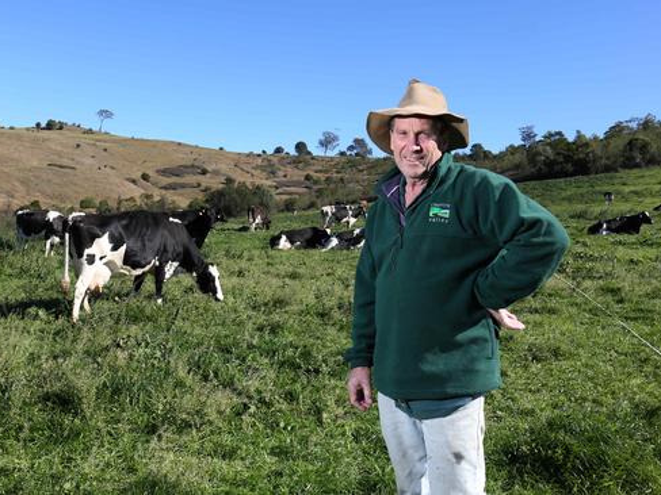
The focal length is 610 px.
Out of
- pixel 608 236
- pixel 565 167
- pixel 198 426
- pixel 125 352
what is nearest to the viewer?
pixel 198 426

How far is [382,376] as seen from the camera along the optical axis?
2.80m

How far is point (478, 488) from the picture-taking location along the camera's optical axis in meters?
2.56

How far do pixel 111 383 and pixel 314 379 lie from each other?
6.91 ft

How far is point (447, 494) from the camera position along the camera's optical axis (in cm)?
255

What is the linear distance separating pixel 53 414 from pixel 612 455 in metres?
4.53

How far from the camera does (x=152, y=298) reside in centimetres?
1111

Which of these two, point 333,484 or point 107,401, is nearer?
point 333,484

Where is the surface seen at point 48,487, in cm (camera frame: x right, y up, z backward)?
(-192, -164, -414)

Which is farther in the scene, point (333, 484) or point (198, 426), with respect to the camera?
point (198, 426)

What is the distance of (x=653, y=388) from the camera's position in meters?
6.61

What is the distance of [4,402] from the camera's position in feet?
17.3

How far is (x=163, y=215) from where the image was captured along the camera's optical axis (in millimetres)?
11462

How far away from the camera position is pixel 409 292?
266 centimetres

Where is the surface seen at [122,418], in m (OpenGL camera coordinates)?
(-1.79, -1.48, -5.27)

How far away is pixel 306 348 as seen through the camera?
7687 millimetres

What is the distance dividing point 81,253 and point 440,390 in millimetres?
8751

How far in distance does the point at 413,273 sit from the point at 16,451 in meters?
3.72

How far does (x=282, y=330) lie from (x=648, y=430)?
16.3 ft

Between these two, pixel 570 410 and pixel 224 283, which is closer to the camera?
pixel 570 410

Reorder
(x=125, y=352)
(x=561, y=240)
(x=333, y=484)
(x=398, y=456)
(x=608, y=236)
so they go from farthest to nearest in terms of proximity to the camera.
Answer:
1. (x=608, y=236)
2. (x=125, y=352)
3. (x=333, y=484)
4. (x=398, y=456)
5. (x=561, y=240)

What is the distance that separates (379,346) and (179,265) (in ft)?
30.7

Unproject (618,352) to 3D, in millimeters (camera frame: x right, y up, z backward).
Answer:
(3777, -1379, -8131)
